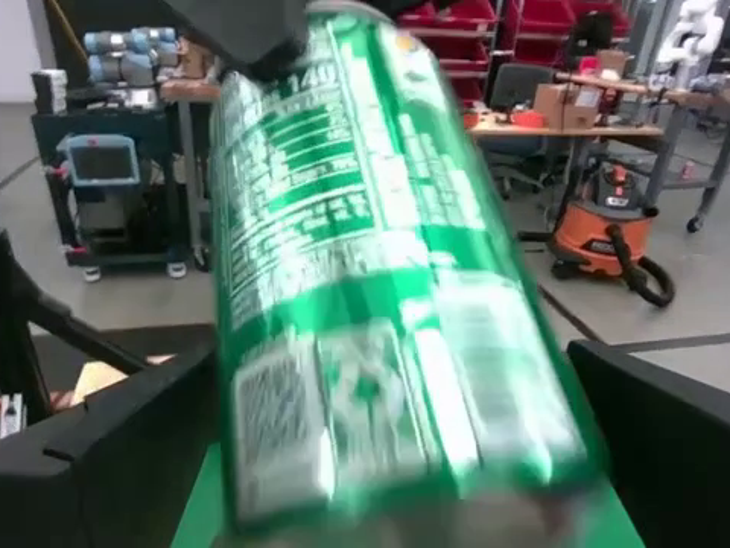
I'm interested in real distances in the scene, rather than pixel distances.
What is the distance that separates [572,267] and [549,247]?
18.9 centimetres

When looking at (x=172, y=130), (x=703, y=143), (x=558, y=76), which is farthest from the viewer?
(x=703, y=143)

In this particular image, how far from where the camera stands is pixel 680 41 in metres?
3.00

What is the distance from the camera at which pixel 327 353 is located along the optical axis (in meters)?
0.07

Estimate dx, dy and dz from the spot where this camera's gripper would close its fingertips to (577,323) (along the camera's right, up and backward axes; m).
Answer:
(1.067, -0.232, -2.410)

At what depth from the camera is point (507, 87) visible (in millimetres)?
3685

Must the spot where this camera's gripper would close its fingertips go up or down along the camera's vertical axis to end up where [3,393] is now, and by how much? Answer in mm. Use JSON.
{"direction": "down", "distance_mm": 112}

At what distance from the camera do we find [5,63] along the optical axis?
4.44 metres

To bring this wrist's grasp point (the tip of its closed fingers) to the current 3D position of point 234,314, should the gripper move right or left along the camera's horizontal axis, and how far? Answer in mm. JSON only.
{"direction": "left", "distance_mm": 28}

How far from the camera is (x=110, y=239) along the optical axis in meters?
2.65

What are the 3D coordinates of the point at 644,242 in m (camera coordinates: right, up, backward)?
(1.605, 0.179, -2.874)

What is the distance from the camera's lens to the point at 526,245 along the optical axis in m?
3.31

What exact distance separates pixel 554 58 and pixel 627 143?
1.38 meters

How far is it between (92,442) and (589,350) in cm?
8.9

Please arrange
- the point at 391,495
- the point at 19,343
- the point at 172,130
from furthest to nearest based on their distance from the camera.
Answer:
1. the point at 172,130
2. the point at 19,343
3. the point at 391,495

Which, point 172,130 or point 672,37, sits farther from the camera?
point 672,37

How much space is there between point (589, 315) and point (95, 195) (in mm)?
2633

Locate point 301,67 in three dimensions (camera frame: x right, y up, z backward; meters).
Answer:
(-0.014, 0.045, -0.106)

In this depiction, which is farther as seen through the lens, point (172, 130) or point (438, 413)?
point (172, 130)

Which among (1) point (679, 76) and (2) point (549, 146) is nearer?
(1) point (679, 76)

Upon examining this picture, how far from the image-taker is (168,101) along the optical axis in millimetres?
2314

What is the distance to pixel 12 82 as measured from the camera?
4525 mm

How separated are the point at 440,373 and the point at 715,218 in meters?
4.79

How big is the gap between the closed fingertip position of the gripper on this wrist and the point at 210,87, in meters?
2.49

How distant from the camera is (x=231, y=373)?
8.1cm

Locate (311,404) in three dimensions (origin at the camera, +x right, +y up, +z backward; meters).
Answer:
(-0.008, -0.019, -0.070)

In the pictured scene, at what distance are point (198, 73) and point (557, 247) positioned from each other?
7.356ft
